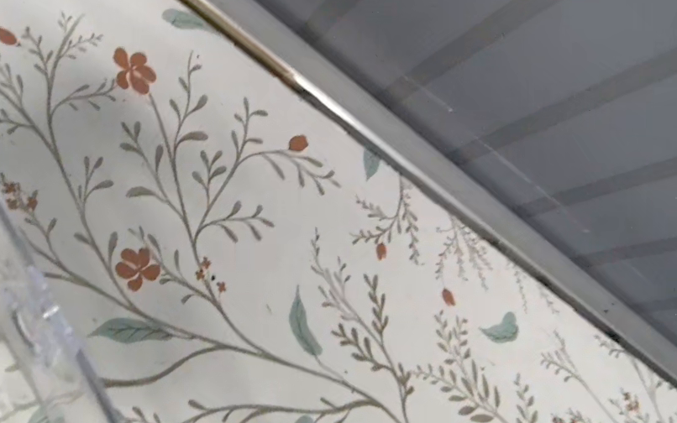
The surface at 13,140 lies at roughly 7 inches from the camera.
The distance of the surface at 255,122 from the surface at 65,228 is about 4 inches.
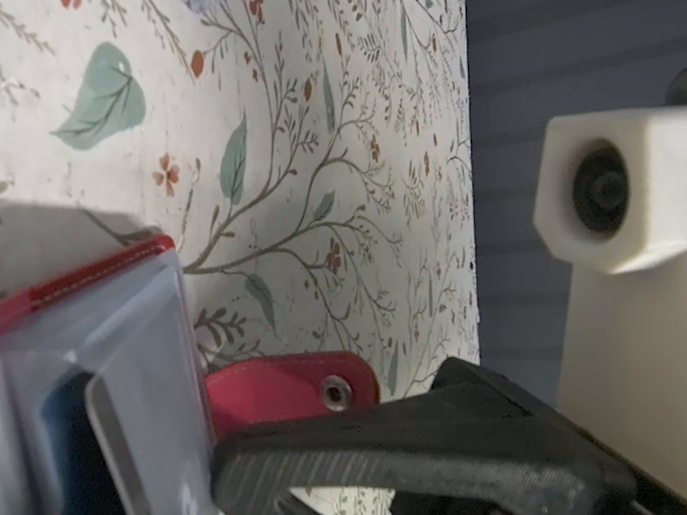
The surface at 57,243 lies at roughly 4 inches from the camera.
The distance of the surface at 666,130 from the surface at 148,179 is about 4 inches.
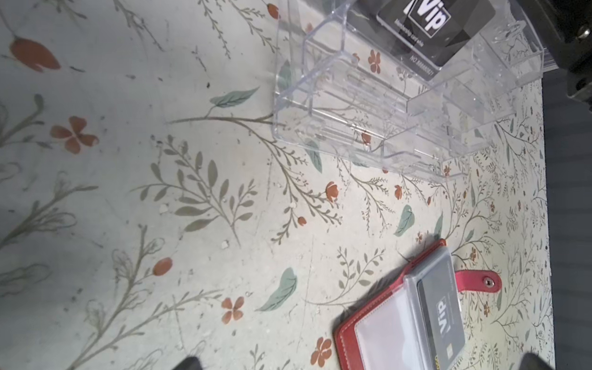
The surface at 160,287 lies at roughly 6 inches from the camera.
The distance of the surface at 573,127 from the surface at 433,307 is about 26 inches.
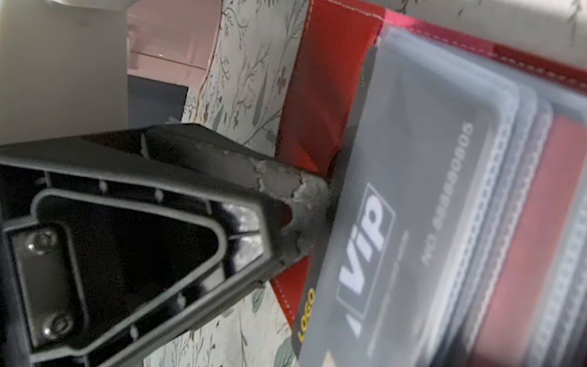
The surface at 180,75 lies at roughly 18 inches from the camera.
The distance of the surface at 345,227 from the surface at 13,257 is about 3 inches.
